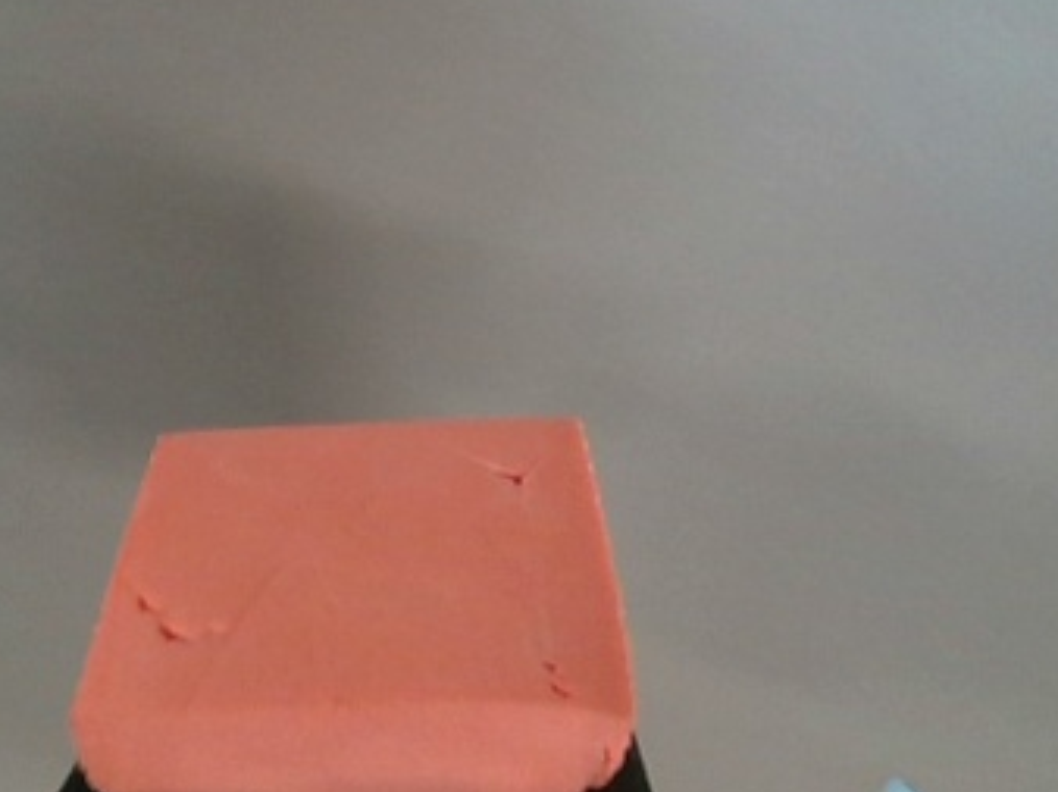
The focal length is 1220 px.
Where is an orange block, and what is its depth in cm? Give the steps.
Position in the image: (352, 715)
Edges: (79, 740), (627, 740)
Size in the image = 627 - 79 = 548 px
Real size ≈ 5.7 cm
Depth = focal length · real size / size in the image = 1220 · 5.7 / 548 = 12.7 cm
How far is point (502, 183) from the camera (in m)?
0.28
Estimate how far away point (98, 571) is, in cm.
31.6
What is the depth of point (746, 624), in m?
0.31
